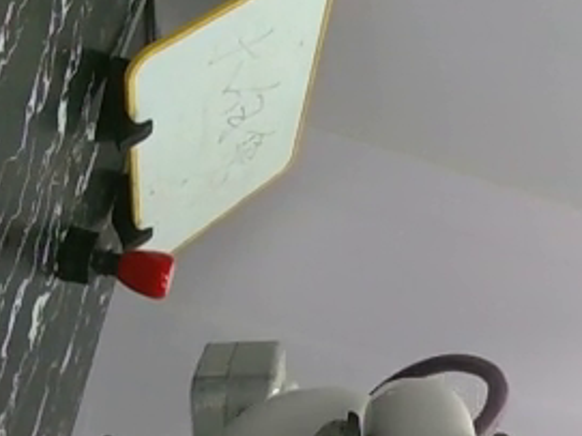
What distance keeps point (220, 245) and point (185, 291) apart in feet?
0.200

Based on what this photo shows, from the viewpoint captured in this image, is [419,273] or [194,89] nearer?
[194,89]

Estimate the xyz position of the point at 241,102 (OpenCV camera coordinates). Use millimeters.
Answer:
(-39, -96, 745)

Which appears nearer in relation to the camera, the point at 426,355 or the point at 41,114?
the point at 41,114

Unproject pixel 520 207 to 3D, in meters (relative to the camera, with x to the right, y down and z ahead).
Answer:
(0.267, -0.014, 0.965)

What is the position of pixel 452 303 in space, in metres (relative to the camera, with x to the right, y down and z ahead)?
(0.178, 0.094, 0.919)

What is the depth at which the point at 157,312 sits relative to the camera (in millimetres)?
893

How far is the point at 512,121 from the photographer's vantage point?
85.0cm

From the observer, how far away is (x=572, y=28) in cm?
69.7

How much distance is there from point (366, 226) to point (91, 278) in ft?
1.240

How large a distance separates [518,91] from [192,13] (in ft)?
0.996

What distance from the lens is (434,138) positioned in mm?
924

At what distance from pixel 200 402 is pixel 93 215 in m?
0.507

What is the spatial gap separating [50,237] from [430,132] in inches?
17.79

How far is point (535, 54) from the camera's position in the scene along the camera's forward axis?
74.4 cm

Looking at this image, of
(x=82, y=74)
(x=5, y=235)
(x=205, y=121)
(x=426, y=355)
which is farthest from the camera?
(x=426, y=355)

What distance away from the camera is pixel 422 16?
0.743 m

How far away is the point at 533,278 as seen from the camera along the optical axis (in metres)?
0.935

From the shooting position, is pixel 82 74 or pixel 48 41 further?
pixel 82 74

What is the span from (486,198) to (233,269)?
0.300 metres

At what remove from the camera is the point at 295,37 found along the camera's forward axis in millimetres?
737

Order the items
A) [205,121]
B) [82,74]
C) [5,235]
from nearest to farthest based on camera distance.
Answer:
[5,235] → [82,74] → [205,121]

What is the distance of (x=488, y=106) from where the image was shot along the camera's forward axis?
32.99 inches
